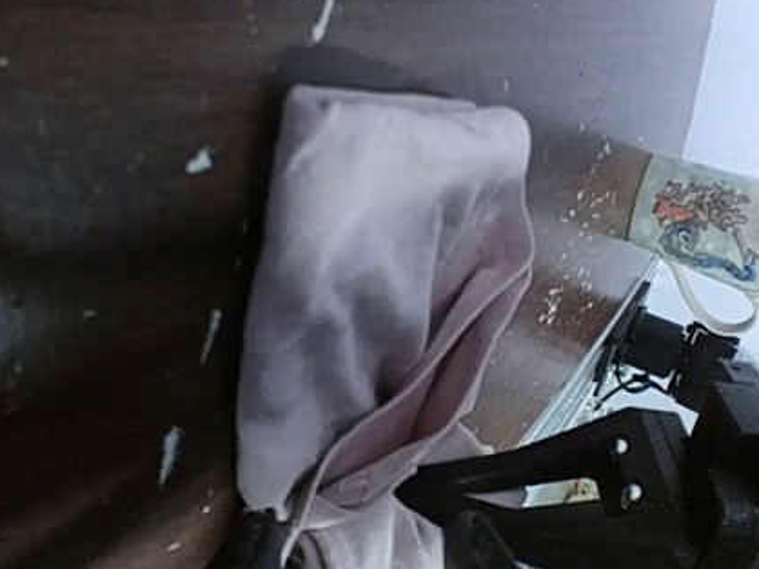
Input: how far left-right is the pink fabric located at column 391, row 280 relative to the hand
Roughly is fine.
Output: Right by 4 mm.
Input: Should the TCP slide left or right to align with the patterned mug located at column 738, row 229?
Output: Right.
Input: Compute the up-down displacement of the pink fabric located at column 391, row 280 from the gripper's pointing axis in the tool frame. Roughly is fine.
Output: Up by 26 mm.
